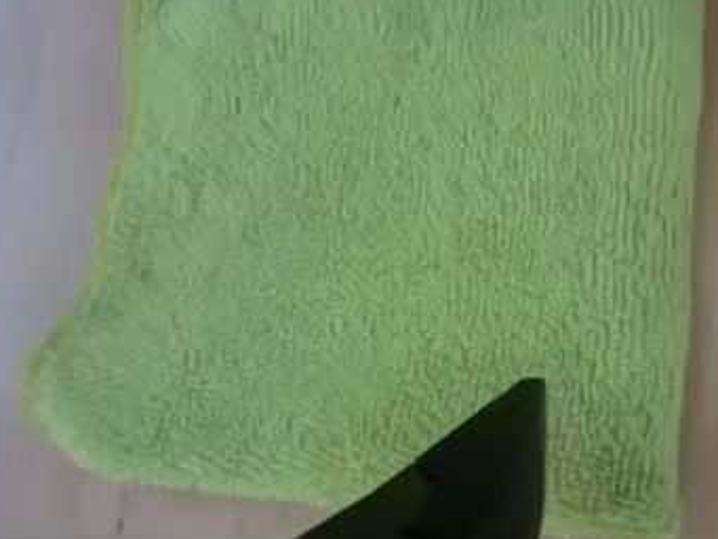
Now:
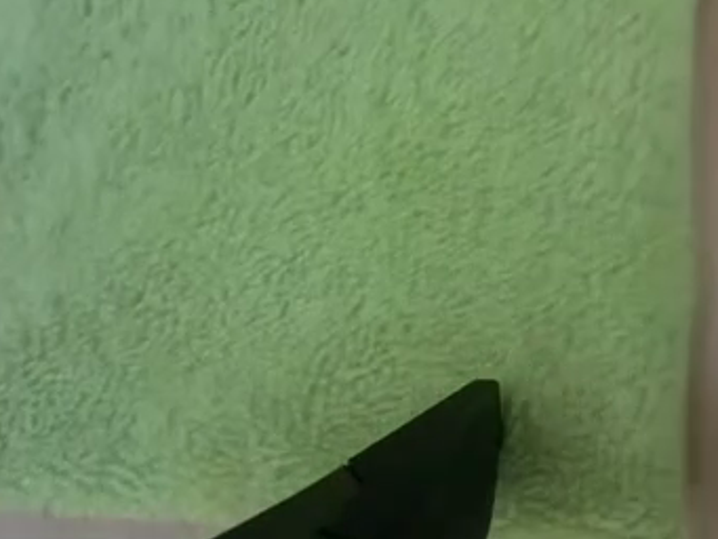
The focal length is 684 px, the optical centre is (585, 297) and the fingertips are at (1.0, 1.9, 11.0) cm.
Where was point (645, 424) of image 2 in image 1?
[649, 441]
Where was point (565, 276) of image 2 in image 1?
[591, 323]
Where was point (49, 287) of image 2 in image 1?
[204, 319]
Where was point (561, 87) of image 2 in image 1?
[593, 179]
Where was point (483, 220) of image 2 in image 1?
[529, 277]
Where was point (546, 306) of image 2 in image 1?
[575, 345]
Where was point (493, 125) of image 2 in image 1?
[540, 205]
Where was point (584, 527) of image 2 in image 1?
[598, 522]
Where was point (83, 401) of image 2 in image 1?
[224, 406]
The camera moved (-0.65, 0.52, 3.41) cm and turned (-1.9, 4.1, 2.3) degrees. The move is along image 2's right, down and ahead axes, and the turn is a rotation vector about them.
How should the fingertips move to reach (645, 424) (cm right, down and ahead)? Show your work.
Same point in image 1: (649, 441)
Lens distortion: small
With the camera's turn undone = (649, 441) rotated by (1.9, -4.1, -2.3) degrees = (605, 415)
Shift in x = 605 - 645 = -40 px
Pixels from centre = 605 - 585 = 20 px
Depth = (focal length × move right - pixels from centre × move ahead) / shift = (684 × (-0.65) - 20 × 3.41) / (-40) = (-444.6 - 68.2) / (-40) = -512.8 / (-40) = 12.8 cm
Right of the camera = (x - centre x) × depth / focal length = (645 - 585) × 12.8 / 684 = 1.1 cm
Down from the camera = (y - centre y) × depth / focal length = (424 - 297) × 12.8 / 684 = 2.4 cm
From the fingertips = (right, down, depth) - fingertips = (1.1, 2.4, 12.8) - (1.0, 1.9, 11.0) = (0.1, 0.5, 1.8) cm
Between the fingers? no
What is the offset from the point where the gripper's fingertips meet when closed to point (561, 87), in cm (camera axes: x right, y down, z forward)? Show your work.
Same point in image 1: (593, 179)
Lens distortion: small
With the camera's turn undone = (593, 179) rotated by (1.9, -4.1, -2.3) degrees = (539, 156)
Shift in y = 156 - 87 = 69 px
Pixels from centre = 156 - 297 = -141 px
Depth = (focal length × move down - pixels from centre × move ahead) / shift = (684 × 0.52 - (-141) × 3.41) / 69 = (355.68 - (-480.81)) / 69 = 836.49 / 69 = 12.1 cm
Right of the camera = (x - centre x) × depth / focal length = (561 - 585) × 12.1 / 684 = -0.4 cm
Down from the camera = (y - centre y) × depth / focal length = (87 - 297) × 12.1 / 684 = -3.7 cm
From the fingertips = (right, down, depth) - fingertips = (-0.4, -3.7, 12.1) - (1.0, 1.9, 11.0) = (-1.4, -5.6, 1.1) cm
Between the fingers? no
